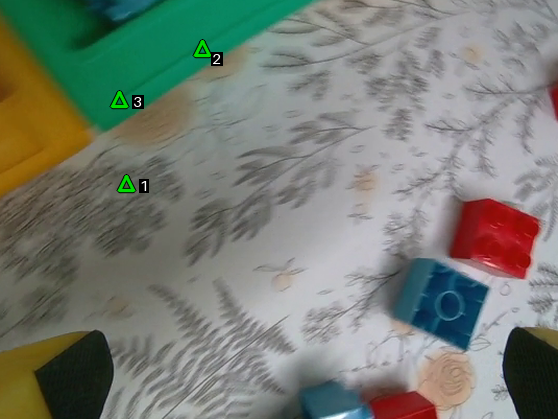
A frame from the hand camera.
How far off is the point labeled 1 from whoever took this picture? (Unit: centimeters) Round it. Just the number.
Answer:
19
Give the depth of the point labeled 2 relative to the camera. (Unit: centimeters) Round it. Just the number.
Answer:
16
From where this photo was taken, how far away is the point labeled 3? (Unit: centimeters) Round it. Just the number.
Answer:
15
